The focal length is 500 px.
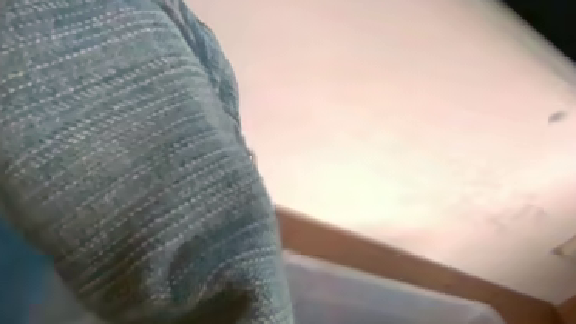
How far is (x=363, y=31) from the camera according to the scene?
586mm

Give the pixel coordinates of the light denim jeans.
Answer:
(113, 187)

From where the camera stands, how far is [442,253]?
951mm

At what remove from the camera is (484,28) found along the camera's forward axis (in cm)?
62.0

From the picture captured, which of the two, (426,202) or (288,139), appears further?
(426,202)

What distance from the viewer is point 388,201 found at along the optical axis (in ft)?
2.66

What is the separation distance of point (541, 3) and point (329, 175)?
1.478ft

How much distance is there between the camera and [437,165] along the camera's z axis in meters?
0.77

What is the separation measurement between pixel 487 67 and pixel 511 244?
17.99 inches

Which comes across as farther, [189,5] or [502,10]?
[502,10]

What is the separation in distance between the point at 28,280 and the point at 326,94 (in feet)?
1.31

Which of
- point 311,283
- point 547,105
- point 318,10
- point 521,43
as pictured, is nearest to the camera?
point 311,283

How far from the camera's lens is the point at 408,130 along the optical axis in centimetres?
70.8

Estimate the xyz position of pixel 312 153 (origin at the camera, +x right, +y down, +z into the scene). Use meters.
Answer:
(0.033, -0.011, 0.700)

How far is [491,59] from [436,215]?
30.3cm

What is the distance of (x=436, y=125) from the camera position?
2.346 feet

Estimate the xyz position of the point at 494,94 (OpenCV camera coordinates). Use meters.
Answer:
(0.276, -0.089, 0.697)

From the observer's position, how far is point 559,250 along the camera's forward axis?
3.383ft
